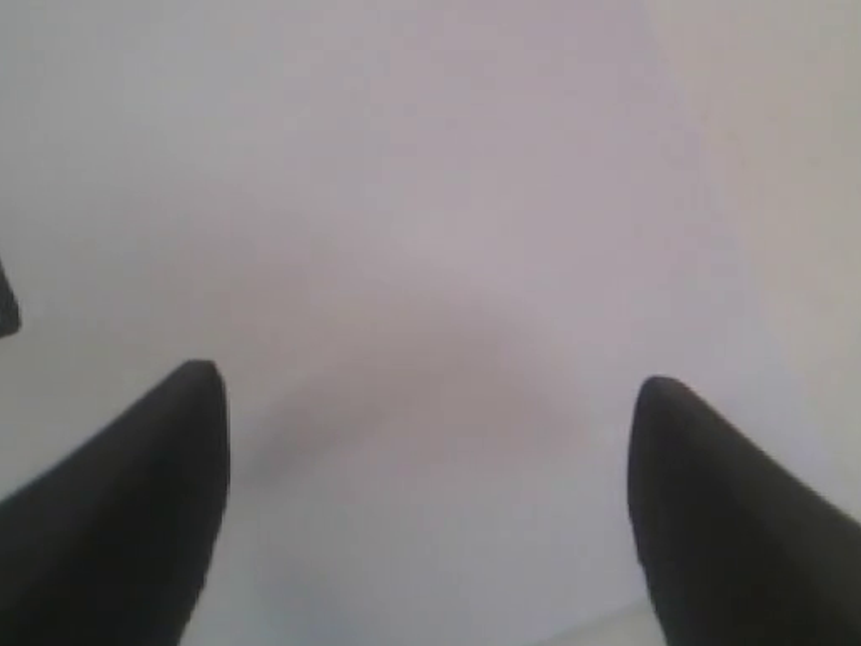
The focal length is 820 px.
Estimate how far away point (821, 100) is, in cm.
15.3
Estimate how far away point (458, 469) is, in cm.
14.2
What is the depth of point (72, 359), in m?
0.142
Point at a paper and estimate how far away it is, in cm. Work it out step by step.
Location: (356, 149)
Endpoints: (19, 290), (753, 290)
Span in the image = 753 − 19 = 734 px
True span ≈ 12.9 cm
Distance = focal length × true span ÷ span in the image = 820 × 12.9 ÷ 734 = 14.4 cm
